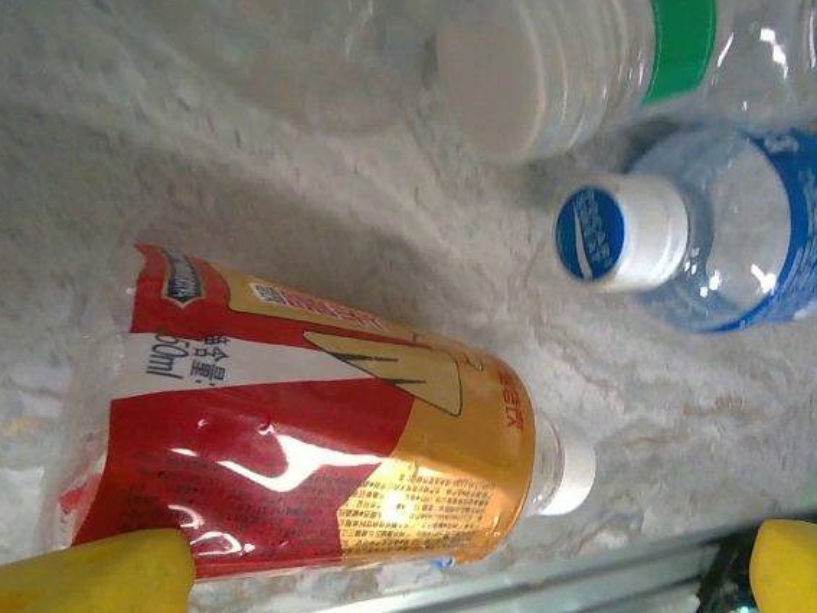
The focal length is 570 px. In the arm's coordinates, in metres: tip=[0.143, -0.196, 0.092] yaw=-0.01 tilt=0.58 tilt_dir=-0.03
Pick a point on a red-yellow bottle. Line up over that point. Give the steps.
Red-yellow bottle: at (307, 457)
Going straight down, the gripper lands at: (404, 483)
Offset right in the picture ≈ -0.017 m
Offset up in the picture ≈ 0.013 m
Picture right, in the arm's axes = (cos(yaw), sin(yaw)) = (cos(-0.01), sin(-0.01)) = (1.000, -0.010)
Picture up, in the arm's axes = (-sin(yaw), cos(yaw)) = (0.010, 1.000)
Move = offset right × picture right + offset up × picture up = -0.017 × (1.000, -0.010) + 0.013 × (0.010, 1.000) = (-0.017, 0.013) m
New position = tip + move = (0.143, -0.196) + (-0.017, 0.013) = (0.126, -0.183) m
Length of the move = √((-0.017)² + 0.013²) = 0.021 m
Already lined up (within 0.02 m)? 0.021 ≥ 0.02, so no
